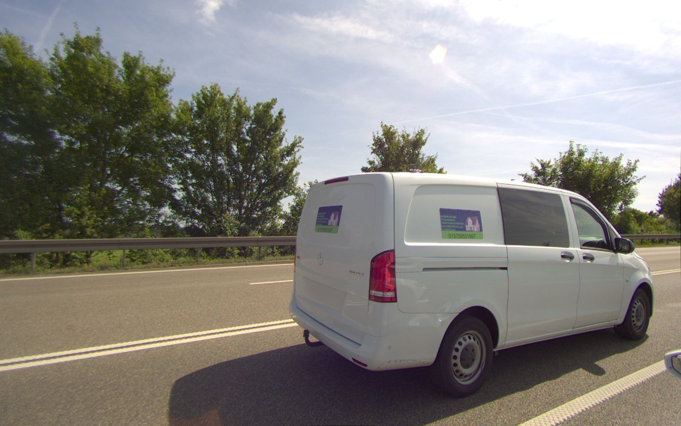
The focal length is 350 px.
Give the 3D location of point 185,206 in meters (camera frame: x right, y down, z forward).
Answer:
(-0.90, -0.05, 2.00)

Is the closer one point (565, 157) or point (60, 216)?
point (60, 216)

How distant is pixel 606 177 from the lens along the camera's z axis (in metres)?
27.0

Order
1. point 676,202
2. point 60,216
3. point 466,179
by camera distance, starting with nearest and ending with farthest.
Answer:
point 466,179 → point 60,216 → point 676,202

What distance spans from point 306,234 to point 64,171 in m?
12.8

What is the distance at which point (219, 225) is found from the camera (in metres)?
2.05

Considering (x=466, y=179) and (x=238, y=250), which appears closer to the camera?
(x=238, y=250)

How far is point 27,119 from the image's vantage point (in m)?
10.8

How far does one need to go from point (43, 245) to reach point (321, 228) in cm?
1018

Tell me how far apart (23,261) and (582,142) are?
1313 inches

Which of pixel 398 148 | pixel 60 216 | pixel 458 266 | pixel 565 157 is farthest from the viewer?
pixel 565 157

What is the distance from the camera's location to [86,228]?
37.0 feet

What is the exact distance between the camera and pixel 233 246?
6.84 feet

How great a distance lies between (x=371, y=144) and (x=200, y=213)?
18.7 meters

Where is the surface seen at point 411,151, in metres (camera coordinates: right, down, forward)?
(3.77, -3.35, 19.08)

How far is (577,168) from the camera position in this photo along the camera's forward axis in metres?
26.6

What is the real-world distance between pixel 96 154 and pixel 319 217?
44.4 feet

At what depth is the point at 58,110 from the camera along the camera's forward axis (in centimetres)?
1110

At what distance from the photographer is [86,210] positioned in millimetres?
11457

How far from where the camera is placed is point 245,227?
2122mm

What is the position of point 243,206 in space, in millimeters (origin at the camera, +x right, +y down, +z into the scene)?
(-609, -51, 2139)

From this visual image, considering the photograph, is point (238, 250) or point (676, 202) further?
point (676, 202)

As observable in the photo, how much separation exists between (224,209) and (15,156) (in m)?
13.0
